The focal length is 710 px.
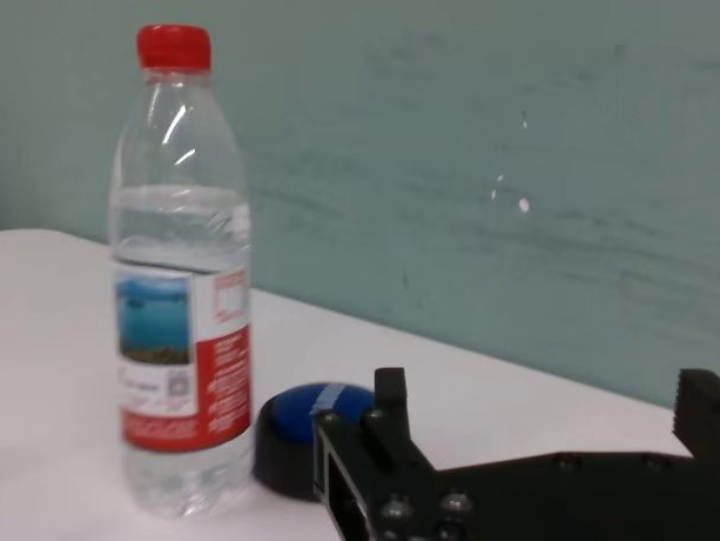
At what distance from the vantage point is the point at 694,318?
46.4 centimetres

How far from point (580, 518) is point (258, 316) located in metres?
0.56

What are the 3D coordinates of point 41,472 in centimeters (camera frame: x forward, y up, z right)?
(38.4, -10.8, -17.0)

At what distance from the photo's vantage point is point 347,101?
0.62m

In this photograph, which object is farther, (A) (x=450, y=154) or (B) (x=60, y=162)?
(B) (x=60, y=162)

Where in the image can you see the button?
(307,427)

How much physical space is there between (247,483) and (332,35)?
40.3cm

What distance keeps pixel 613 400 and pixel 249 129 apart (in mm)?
423

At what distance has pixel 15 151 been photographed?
1.02 meters

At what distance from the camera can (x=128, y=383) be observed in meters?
0.33

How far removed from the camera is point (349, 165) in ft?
2.07

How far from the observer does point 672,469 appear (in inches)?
4.69

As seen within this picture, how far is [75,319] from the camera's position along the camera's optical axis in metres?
0.63

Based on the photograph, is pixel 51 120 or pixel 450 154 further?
pixel 51 120

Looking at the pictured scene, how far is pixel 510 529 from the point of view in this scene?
103 mm

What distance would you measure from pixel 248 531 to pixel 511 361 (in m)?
0.28

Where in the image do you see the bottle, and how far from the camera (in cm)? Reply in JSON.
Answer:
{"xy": [184, 284], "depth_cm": 31.4}

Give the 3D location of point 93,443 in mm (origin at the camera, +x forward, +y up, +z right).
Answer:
(415, -100, -154)

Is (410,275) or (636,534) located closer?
(636,534)
